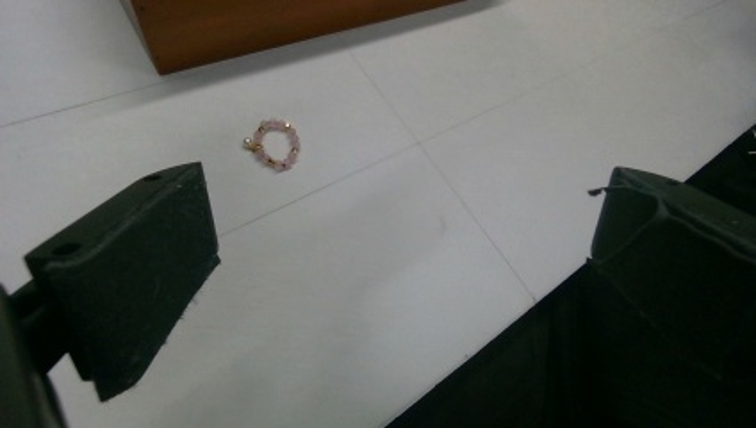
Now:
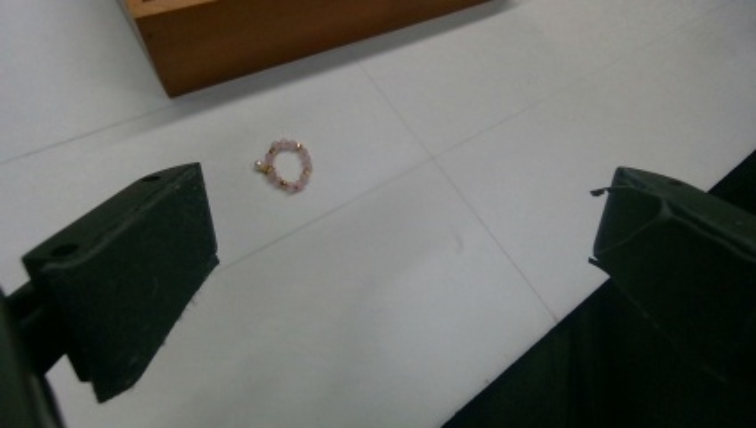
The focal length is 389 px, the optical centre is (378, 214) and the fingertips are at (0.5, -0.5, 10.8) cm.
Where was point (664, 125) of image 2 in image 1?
[643, 121]
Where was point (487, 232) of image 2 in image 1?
[471, 216]
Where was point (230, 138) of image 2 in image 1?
[220, 116]
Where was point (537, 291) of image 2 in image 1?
[517, 272]
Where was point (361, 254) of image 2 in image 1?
[346, 231]
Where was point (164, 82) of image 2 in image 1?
[155, 59]
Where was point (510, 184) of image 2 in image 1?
[495, 171]
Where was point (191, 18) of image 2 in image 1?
out of view
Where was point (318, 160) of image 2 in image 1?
[306, 140]
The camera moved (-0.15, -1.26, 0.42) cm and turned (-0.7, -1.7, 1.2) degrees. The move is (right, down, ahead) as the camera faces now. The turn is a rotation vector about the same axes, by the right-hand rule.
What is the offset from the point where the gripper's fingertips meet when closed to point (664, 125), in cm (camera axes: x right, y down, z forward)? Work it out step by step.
Match in image 1: (643, 121)
Lens distortion: small
Corrected for the turn = (643, 121) rotated by (0.7, 1.7, -1.2) degrees = (659, 108)
Disparity in y = 108 - 125 = -17 px
Pixels from centre = 108 - 214 = -106 px
Depth = (focal length * move down - pixels from centre * move ahead) / disparity = (389 * (-1.26) - (-106) * 0.42) / (-17) = (-490.14 - (-44.52)) / (-17) = -445.62 / (-17) = 26.2 cm
Right of the camera: about 19.5 cm
Down from the camera: about -6.1 cm
From the fingertips = (right, down, depth) - fingertips = (19.5, -6.1, 26.2) - (0.5, -0.5, 10.8) = (19.0, -5.6, 15.4) cm
Would the fingertips close on that exact spot? no
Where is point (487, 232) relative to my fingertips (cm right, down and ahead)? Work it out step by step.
Match in image 1: (471, 216)
Lens distortion: small
Corrected for the turn = (471, 216) rotated by (0.7, 1.7, -1.2) degrees = (483, 209)
Disparity in y = 209 - 232 = -23 px
Pixels from centre = 209 - 214 = -5 px
Depth = (focal length * move down - pixels from centre * move ahead) / disparity = (389 * (-1.26) - (-5) * 0.42) / (-23) = (-490.14 - (-2.1)) / (-23) = -488.04 / (-23) = 21.2 cm
Right of the camera = (x - centre x) * depth / focal length = (487 - 378) * 21.2 / 389 = 5.9 cm
Down from the camera = (y - centre y) * depth / focal length = (232 - 214) * 21.2 / 389 = 1.0 cm
From the fingertips = (right, down, depth) - fingertips = (5.9, 1.0, 21.2) - (0.5, -0.5, 10.8) = (5.4, 1.5, 10.4) cm
Would the fingertips close on that exact spot? no
